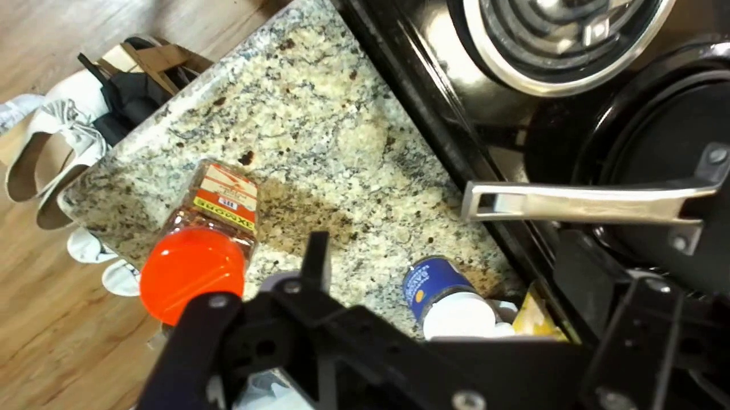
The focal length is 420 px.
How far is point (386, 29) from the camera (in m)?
0.289
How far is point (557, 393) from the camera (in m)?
0.080
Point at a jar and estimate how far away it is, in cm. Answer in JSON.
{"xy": [198, 259], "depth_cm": 23.0}
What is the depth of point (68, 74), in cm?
107.8
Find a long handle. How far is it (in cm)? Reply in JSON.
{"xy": [498, 201], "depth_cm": 23.3}
